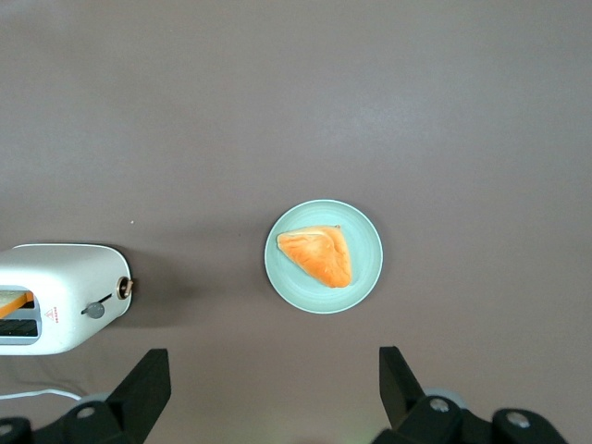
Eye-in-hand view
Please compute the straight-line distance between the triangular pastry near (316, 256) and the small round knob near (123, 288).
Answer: 33.4 centimeters
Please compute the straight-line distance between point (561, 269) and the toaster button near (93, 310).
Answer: 76.6 centimeters
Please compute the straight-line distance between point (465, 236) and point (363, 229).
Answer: 18.0 centimeters
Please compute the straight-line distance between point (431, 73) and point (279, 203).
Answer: 32.9 centimeters
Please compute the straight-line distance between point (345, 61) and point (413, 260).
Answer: 35.7 centimeters
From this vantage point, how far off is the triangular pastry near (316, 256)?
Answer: 58.6 centimeters
